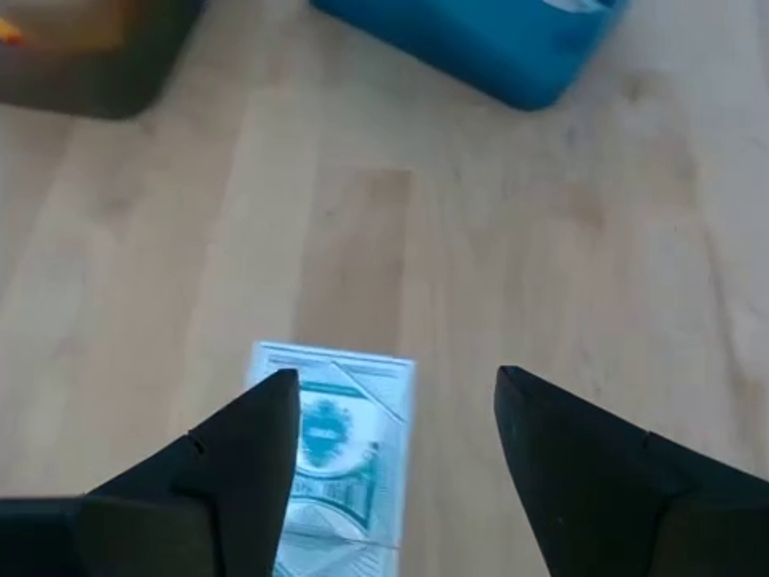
The hand-frame displacement from the fingertips to the grey bin at (79, 55) is 14 centimeters left, 8 centimeters up and 17 centimeters forward.
The gripper is lined up with the teal bin at (513, 45) once it moves 7 centimeters right and 8 centimeters up.
Along the tool axis, the teal bin at (513, 45) sits beyond the tool tip by 17 centimeters.
